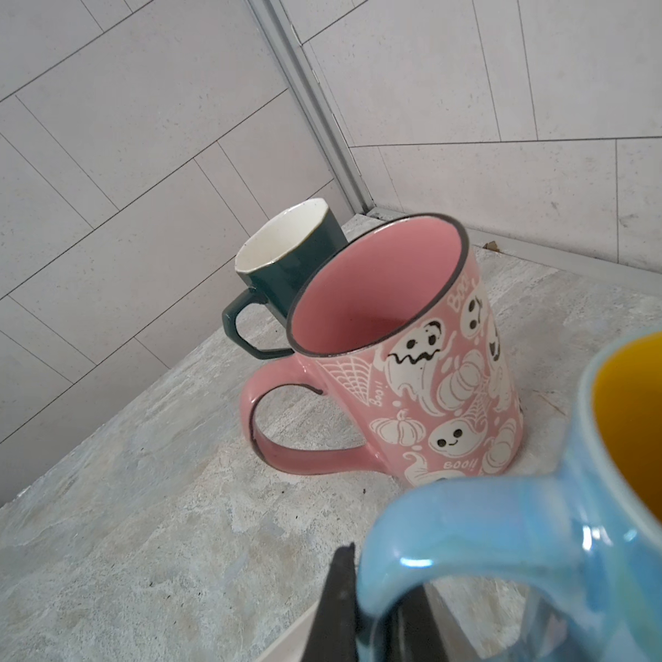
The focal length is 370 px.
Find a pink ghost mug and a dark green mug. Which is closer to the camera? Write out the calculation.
Pink ghost mug: pixel (389, 380), depth: about 14.3 cm
Dark green mug: pixel (275, 281), depth: about 26.0 cm
Depths: 14.3 < 26.0
Answer: pink ghost mug
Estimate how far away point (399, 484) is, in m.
0.23
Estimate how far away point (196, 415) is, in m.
0.40
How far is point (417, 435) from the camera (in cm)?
16.6
